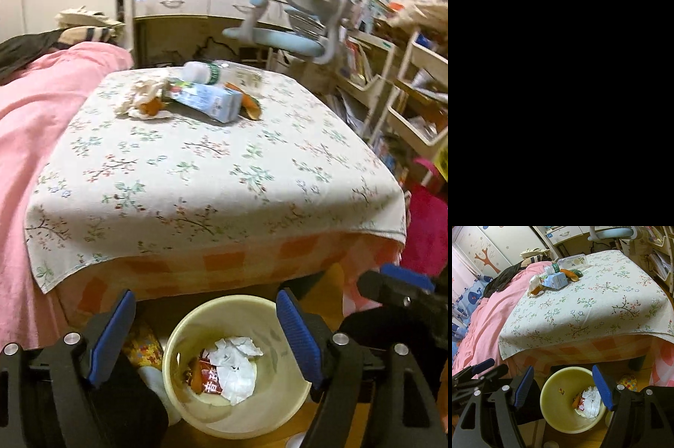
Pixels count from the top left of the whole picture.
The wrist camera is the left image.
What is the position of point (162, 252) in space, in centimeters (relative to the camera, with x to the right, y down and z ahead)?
(-6.9, 3.2, 25.5)

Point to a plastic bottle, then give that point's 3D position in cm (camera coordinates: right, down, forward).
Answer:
[202, 71], at (-2.7, -23.2, 29.6)

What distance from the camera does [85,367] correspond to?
0.056 m

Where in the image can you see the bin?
(293,393)

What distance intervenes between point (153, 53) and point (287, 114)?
5.449 ft

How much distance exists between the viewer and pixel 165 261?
0.308m

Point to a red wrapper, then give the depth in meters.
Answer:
(210, 380), 0.418 meters

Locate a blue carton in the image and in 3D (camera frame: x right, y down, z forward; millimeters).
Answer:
(206,99), at (-21, -174, 289)

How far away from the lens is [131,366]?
0.280 metres

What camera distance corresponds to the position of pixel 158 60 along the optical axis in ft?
4.423

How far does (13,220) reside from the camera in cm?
16.4

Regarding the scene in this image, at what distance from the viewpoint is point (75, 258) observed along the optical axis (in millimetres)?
219

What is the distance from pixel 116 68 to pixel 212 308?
0.685m

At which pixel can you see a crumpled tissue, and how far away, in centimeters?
(141, 99), 27.3 centimeters

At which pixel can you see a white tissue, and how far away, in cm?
(234, 364), 44.3 cm

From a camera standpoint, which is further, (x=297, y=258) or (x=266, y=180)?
(x=297, y=258)

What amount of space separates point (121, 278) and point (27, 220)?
0.620ft

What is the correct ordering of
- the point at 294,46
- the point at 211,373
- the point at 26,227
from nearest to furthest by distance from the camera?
1. the point at 26,227
2. the point at 211,373
3. the point at 294,46

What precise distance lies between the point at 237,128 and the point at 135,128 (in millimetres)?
141

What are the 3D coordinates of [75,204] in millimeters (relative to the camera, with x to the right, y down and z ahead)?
(-140, -20, 188)

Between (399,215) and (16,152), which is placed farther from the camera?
(399,215)

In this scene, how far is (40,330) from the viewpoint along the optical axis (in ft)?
0.517

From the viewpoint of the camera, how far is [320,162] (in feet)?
0.900
